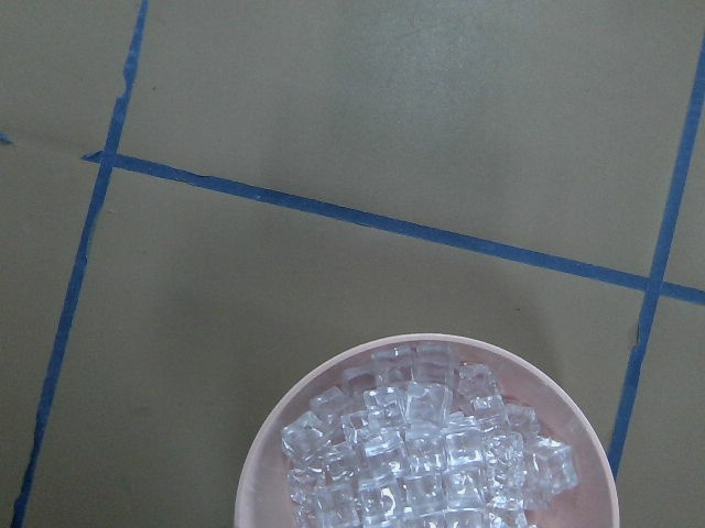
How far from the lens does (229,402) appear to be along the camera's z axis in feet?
1.208

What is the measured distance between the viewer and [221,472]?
36.7 centimetres

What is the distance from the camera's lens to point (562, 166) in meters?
0.366

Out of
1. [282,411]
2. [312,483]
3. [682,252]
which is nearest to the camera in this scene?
[282,411]

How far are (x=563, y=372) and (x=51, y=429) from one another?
373mm

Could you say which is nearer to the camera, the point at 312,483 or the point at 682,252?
the point at 312,483

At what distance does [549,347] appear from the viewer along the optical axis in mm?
364

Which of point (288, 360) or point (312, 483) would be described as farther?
point (288, 360)

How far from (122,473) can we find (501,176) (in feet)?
1.144

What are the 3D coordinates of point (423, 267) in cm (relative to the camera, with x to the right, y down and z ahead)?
(5.0, 0.4, 36.7)

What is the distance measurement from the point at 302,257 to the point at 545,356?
18.8 cm

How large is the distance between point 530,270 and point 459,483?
0.154 m

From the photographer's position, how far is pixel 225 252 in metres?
0.370

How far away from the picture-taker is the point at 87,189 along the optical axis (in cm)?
37.3

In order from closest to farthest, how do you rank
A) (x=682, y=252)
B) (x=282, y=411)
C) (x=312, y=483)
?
(x=282, y=411) < (x=312, y=483) < (x=682, y=252)

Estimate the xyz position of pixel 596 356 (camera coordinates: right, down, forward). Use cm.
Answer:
(17.3, 6.8, 36.3)

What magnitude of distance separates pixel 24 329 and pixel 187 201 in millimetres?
152

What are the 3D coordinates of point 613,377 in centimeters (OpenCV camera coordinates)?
(18.5, 8.3, 36.3)

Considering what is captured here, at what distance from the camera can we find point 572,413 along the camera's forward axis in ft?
0.890

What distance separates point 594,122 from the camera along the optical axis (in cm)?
36.6

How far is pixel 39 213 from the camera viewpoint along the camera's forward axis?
37.3 centimetres

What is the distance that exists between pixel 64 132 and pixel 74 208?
5.7 cm

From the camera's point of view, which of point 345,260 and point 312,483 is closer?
point 312,483
